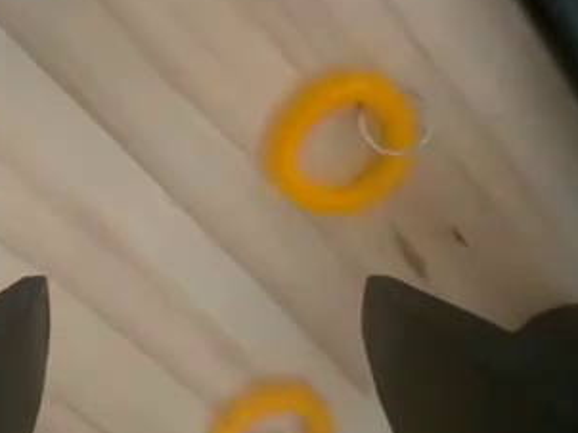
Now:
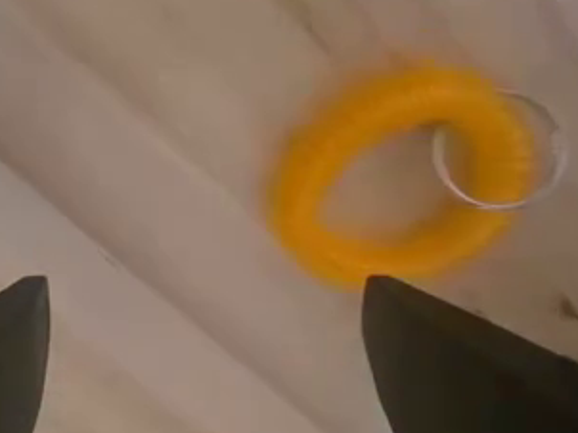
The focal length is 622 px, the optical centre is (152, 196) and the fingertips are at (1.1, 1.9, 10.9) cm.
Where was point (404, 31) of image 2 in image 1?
[335, 49]
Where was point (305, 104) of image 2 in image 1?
[282, 93]
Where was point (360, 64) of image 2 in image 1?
[312, 68]
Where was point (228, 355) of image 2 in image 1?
[240, 269]
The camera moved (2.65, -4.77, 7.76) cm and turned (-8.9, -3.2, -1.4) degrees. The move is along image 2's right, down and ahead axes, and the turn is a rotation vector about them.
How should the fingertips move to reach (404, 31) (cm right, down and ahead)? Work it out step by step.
Match in image 1: (335, 49)
Lens distortion: small
Without the rotation = (335, 49) rotated by (8.9, 3.2, 1.4) degrees = (389, -56)
Disparity in y = -56 − 31 = -87 px
Pixels from centre = -56 − 196 = -252 px
Depth = (focal length × move down − pixels from centre × move ahead) ÷ disparity = (622 × (-4.77) − (-252) × 7.76) ÷ (-87) = (-2966.94 − (-1955.52)) ÷ (-87) = -1011.42 ÷ (-87) = 11.6 cm
Right of the camera = (x − centre x) × depth ÷ focal length = (404 − 152) × 11.6 ÷ 622 = 4.7 cm
Down from the camera = (y − centre y) × depth ÷ focal length = (31 − 196) × 11.6 ÷ 622 = -3.1 cm
From the fingertips = (right, down, depth) − fingertips = (4.7, -3.1, 11.6) − (1.1, 1.9, 10.9) = (3.6, -5.0, 0.7) cm
Between the fingers? no
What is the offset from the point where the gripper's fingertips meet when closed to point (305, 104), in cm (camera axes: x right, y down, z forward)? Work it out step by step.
Match in image 1: (282, 93)
Lens distortion: small
Without the rotation = (282, 93) rotated by (8.9, 3.2, 1.4) degrees = (328, -8)
Disparity in y = -8 − 104 = -112 px
Pixels from centre = -8 − 196 = -204 px
Depth = (focal length × move down − pixels from centre × move ahead) ÷ disparity = (622 × (-4.77) − (-204) × 7.76) ÷ (-112) = (-2966.94 − (-1583.04)) ÷ (-112) = -1383.9 ÷ (-112) = 12.4 cm
Right of the camera = (x − centre x) × depth ÷ focal length = (305 − 152) × 12.4 ÷ 622 = 3.1 cm
Down from the camera = (y − centre y) × depth ÷ focal length = (104 − 196) × 12.4 ÷ 622 = -1.8 cm
From the fingertips = (right, down, depth) − fingertips = (3.1, -1.8, 12.4) − (1.1, 1.9, 10.9) = (2.0, -3.7, 1.5) cm
Between the fingers? no
